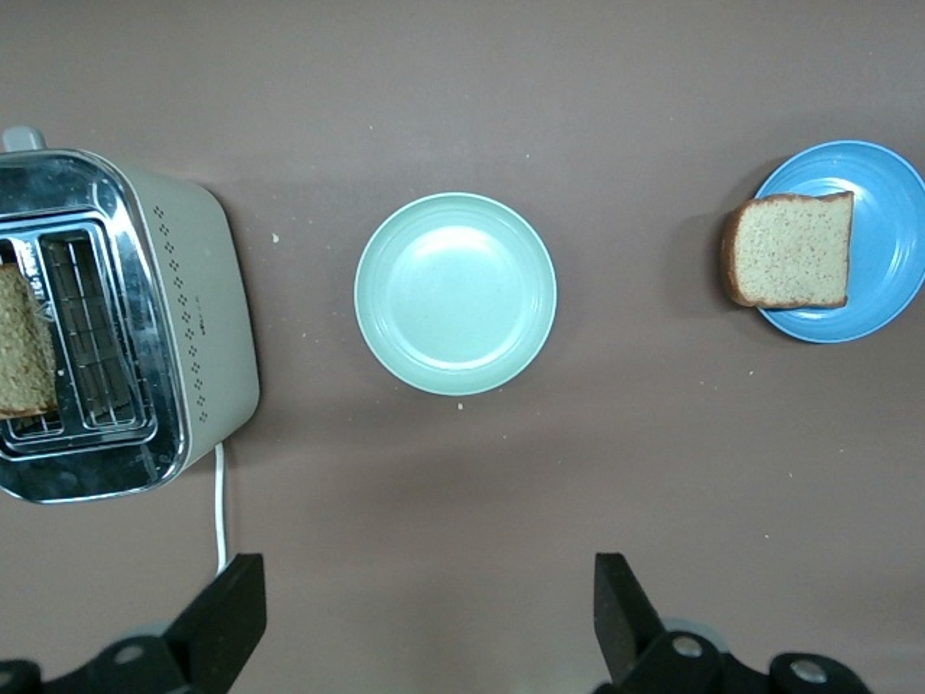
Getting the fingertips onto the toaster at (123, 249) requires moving 22.6cm left, 11.4cm up and 22.7cm forward.
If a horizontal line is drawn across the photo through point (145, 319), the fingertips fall below it.
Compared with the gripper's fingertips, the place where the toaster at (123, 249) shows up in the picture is higher.
